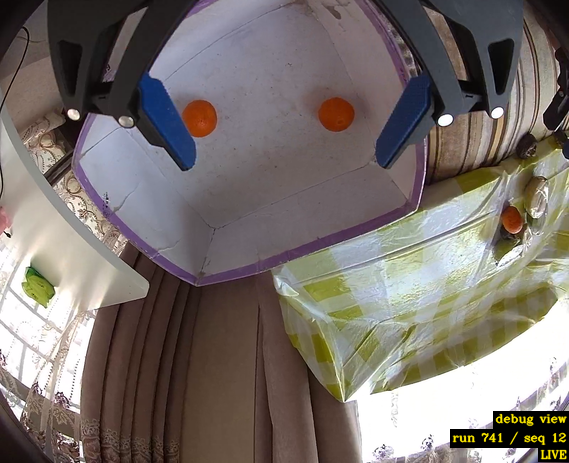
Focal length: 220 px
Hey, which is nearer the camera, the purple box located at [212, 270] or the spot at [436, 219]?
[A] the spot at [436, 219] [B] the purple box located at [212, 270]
A
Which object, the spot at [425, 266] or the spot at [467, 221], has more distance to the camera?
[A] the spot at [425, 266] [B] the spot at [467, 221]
A
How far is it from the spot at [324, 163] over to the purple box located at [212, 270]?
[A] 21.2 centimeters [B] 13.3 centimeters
A
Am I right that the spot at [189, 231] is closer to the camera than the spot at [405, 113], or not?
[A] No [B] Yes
A
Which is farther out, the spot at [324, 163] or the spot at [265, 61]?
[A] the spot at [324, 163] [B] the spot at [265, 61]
A
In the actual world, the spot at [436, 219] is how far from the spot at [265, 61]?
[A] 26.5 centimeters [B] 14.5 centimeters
A
